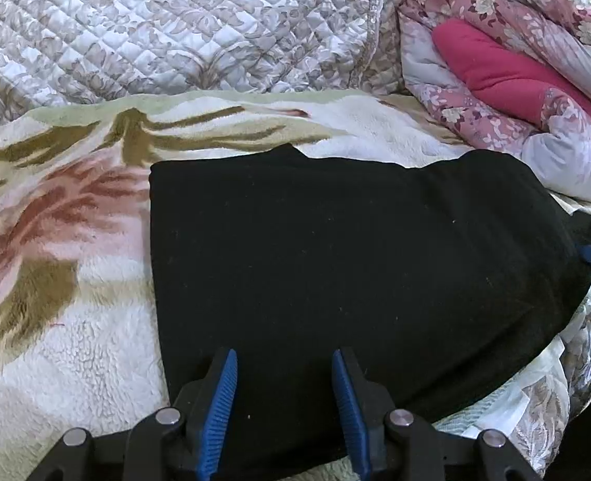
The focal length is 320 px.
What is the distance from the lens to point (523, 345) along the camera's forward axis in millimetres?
151

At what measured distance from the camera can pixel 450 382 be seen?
13.2cm

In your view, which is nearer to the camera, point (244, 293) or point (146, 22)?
point (244, 293)

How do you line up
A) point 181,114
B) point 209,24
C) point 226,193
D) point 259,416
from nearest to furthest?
point 259,416, point 226,193, point 181,114, point 209,24

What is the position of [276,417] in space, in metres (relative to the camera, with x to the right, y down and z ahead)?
(-0.007, 0.066, 0.107)

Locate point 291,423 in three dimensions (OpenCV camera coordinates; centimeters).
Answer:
(-0.1, 6.8, 10.6)

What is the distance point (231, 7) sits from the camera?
390 mm

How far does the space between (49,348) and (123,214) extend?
109 mm

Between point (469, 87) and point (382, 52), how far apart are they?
0.588 feet

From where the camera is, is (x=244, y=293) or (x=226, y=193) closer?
(x=244, y=293)

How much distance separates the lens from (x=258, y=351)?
12.6cm

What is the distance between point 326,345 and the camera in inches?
5.28

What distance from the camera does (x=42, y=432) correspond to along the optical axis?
0.264ft

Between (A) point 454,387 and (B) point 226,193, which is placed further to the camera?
(B) point 226,193

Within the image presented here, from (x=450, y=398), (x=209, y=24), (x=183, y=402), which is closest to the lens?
(x=183, y=402)

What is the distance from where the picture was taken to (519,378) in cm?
15.4

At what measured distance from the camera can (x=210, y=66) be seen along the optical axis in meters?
0.426

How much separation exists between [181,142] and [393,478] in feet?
1.070

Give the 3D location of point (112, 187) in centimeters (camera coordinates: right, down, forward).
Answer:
(-14.1, -4.4, 21.8)

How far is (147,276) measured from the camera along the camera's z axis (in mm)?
155

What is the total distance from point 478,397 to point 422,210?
0.140m

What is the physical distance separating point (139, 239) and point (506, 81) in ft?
1.763

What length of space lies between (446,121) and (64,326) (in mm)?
577
